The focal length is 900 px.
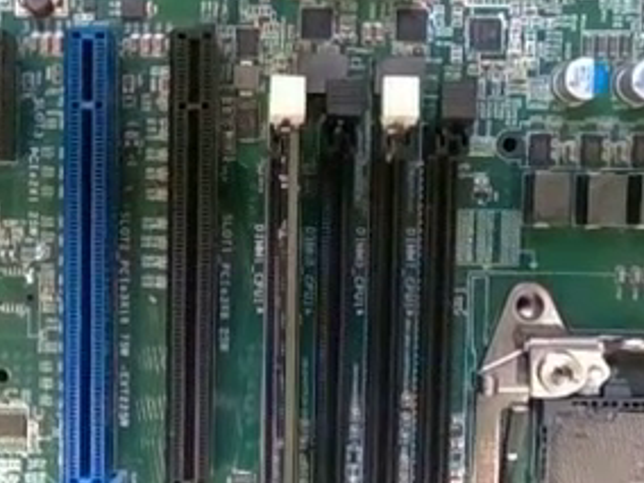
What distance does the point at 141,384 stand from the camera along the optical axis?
18.1 cm

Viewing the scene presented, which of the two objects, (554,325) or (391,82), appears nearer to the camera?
(391,82)

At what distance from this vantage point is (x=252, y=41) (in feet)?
0.585

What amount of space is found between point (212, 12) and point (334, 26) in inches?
0.97

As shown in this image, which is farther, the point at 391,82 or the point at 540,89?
the point at 540,89

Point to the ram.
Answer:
(286,441)

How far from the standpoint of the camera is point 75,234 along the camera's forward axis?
170 millimetres

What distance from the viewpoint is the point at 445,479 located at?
18.4cm

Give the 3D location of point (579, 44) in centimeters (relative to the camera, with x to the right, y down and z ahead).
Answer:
(5.1, -3.9, 18.3)

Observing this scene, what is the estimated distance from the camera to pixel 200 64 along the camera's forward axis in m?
0.170

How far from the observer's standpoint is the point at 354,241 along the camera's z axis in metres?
0.180

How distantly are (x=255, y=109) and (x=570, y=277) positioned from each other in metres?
0.072

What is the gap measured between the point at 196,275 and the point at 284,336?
0.070ft

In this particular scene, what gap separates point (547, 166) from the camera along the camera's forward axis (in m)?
0.184

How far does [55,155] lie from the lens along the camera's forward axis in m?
0.178

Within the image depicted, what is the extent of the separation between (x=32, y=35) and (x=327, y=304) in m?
0.081

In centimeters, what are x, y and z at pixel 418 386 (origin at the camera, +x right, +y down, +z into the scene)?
(1.9, 2.9, 18.3)
